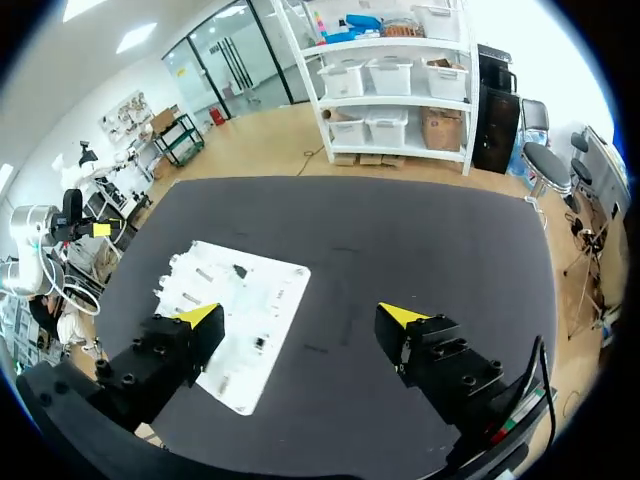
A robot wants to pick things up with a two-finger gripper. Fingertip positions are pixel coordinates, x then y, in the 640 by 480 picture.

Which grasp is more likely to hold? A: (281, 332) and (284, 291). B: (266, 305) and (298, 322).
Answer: B

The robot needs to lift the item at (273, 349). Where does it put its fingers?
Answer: [[265, 304], [302, 319]]

